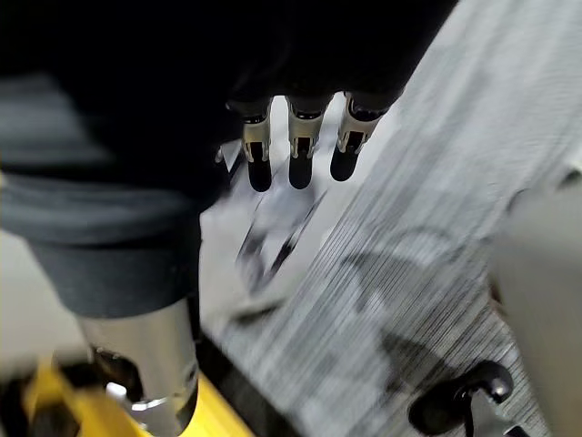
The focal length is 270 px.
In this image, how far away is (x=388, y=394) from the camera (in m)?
0.508

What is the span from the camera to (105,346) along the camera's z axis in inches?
2.55

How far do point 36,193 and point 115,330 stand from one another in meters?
0.034

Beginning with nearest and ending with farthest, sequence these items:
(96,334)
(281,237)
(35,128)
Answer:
(35,128) < (96,334) < (281,237)

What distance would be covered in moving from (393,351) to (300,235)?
288 mm

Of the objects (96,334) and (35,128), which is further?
(96,334)

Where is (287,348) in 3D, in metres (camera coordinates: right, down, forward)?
(0.009, 0.252, 0.579)

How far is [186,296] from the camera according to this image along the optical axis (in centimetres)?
6.7

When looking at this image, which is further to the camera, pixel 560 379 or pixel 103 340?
pixel 560 379

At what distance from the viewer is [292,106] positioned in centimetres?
12.6

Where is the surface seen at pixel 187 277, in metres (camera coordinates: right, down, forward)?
(-0.023, 0.011, 0.065)

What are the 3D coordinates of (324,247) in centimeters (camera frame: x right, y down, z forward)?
(8.3, 3.5, 55.5)

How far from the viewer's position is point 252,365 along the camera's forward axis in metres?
0.622

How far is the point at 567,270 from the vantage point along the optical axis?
0.536 feet

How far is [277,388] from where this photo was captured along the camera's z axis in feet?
1.942

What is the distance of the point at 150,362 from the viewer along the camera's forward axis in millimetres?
70

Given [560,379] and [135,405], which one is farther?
[560,379]

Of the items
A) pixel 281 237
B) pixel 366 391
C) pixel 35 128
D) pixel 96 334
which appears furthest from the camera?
pixel 366 391

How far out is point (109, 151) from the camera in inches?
1.64

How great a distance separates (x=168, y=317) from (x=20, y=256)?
140 millimetres

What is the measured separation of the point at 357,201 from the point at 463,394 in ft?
1.229

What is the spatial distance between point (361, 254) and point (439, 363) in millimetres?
229

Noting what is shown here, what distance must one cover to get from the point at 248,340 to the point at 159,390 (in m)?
0.593
